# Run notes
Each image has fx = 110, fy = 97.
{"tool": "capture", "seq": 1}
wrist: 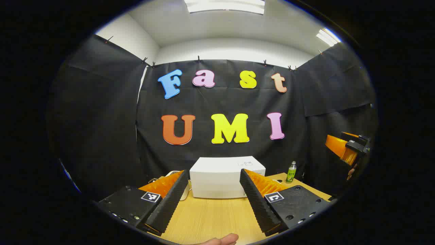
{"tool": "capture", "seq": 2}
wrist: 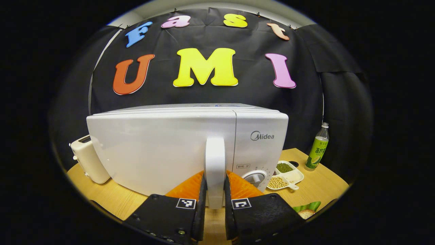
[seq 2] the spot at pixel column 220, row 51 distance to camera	47.9 centimetres
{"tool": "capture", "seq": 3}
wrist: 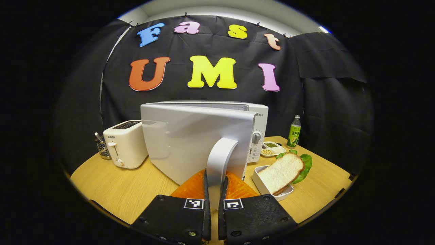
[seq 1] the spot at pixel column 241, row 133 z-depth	93.7 centimetres
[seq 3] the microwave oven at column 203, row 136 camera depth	13.8 centimetres
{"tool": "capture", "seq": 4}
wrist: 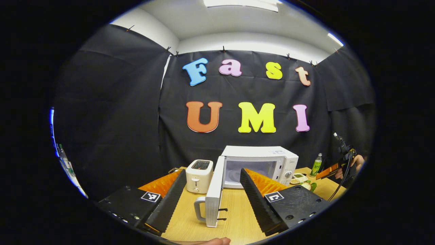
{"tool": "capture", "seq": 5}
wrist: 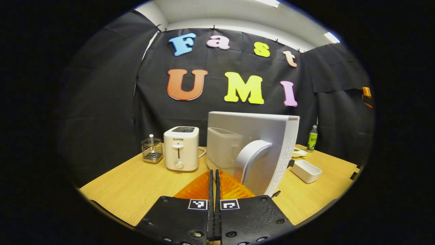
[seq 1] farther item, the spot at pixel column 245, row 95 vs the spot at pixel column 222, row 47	the spot at pixel column 222, row 47
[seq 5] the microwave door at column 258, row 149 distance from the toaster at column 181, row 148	27.7 centimetres
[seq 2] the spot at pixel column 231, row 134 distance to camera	11.7 centimetres
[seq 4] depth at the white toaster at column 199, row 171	45.2 centimetres
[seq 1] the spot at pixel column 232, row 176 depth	48.4 centimetres
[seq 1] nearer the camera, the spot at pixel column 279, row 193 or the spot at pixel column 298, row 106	the spot at pixel column 279, row 193
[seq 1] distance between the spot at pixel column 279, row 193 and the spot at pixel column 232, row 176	47.3 centimetres
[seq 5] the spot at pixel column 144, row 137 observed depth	68.6 centimetres
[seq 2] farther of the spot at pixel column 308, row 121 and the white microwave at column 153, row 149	the spot at pixel column 308, row 121
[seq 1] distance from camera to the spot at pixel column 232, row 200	47.7 centimetres
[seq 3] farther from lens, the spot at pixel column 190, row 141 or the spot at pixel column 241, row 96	the spot at pixel column 241, row 96
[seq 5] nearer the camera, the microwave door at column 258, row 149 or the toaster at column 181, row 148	the microwave door
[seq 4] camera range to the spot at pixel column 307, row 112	75.9 centimetres
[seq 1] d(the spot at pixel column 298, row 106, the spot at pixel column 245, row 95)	61.7 centimetres
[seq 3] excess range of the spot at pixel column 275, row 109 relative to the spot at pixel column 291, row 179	58.4 centimetres
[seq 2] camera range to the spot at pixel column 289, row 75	49.0 centimetres
